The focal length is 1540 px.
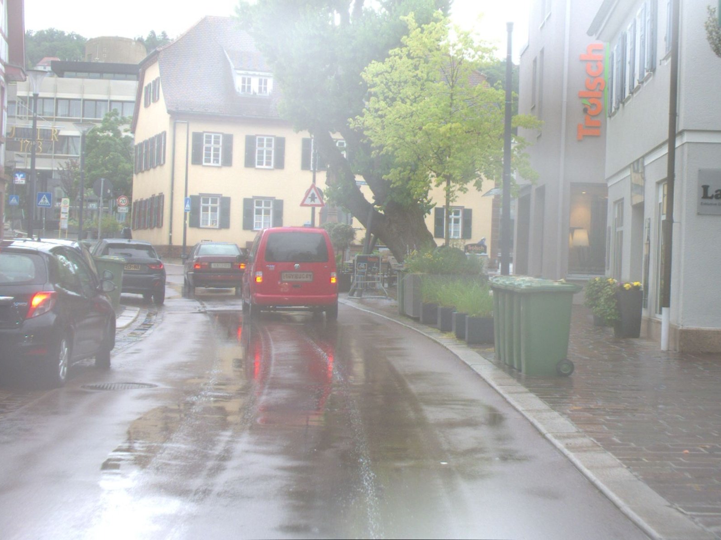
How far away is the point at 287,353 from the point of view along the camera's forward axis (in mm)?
29710

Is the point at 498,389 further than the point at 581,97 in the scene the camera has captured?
No

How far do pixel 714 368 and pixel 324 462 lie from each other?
9.72 meters

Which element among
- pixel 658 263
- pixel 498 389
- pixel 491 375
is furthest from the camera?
pixel 658 263

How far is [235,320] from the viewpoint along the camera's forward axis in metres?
40.9

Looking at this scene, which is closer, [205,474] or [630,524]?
[630,524]

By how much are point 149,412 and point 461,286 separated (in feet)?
44.7

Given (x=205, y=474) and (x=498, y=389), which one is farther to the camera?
(x=498, y=389)

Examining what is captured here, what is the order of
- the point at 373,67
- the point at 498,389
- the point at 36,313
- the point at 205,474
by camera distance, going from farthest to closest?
the point at 373,67 > the point at 498,389 > the point at 36,313 > the point at 205,474

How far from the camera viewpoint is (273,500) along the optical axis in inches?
360

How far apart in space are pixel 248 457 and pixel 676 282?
14.6 m

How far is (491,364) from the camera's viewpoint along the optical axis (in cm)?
1901

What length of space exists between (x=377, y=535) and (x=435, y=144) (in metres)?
22.8

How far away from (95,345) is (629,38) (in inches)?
758

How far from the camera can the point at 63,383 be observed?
51.7ft

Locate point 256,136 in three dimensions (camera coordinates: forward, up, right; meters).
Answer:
(76.18, 6.58, -5.12)

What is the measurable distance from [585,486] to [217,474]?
7.80ft

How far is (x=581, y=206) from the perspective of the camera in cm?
3813

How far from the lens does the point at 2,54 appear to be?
122ft

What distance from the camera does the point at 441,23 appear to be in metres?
36.7

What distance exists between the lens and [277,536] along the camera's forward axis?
7.96 meters

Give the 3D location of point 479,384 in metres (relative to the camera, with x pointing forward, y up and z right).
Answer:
(16.81, -1.25, 1.30)

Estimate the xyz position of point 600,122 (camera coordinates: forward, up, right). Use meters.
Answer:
(38.12, 3.63, 5.94)
